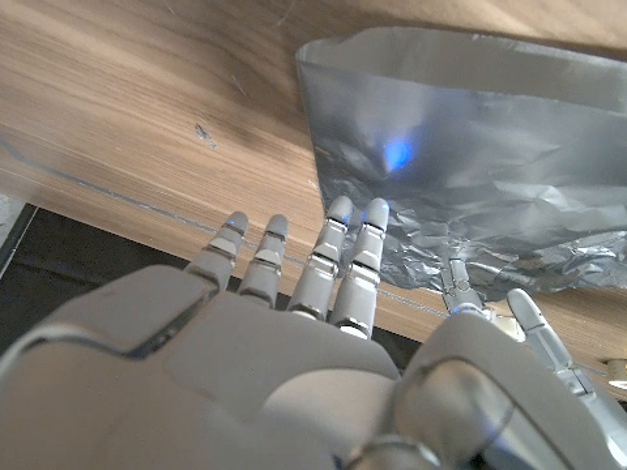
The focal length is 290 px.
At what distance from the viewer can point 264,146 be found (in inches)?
8.97

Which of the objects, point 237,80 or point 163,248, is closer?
point 237,80

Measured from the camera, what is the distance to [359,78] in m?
0.127

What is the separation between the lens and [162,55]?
181 mm

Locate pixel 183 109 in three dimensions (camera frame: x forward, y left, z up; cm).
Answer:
(21.8, 9.4, 8.5)

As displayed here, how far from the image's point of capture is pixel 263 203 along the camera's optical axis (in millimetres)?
310

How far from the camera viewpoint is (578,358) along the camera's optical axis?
0.457 meters

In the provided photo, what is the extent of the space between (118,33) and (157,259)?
0.552 meters

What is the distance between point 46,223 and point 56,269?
10.0 cm

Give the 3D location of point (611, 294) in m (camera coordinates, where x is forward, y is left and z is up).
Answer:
(0.259, -0.278, -0.051)

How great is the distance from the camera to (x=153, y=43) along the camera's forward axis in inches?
6.93

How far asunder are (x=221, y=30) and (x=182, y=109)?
0.264 feet

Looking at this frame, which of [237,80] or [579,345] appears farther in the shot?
[579,345]

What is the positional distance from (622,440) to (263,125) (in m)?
0.319

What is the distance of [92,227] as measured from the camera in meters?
0.653

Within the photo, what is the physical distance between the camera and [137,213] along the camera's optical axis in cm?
46.5

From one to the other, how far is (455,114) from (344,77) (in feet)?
0.166

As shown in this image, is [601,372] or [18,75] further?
[601,372]

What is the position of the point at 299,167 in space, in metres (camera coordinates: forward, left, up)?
(0.238, 0.011, 0.050)

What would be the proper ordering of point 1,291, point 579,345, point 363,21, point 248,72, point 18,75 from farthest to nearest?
point 1,291, point 579,345, point 18,75, point 248,72, point 363,21

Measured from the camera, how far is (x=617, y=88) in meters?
0.102

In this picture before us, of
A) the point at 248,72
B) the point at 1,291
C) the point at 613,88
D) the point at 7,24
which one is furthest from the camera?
the point at 1,291
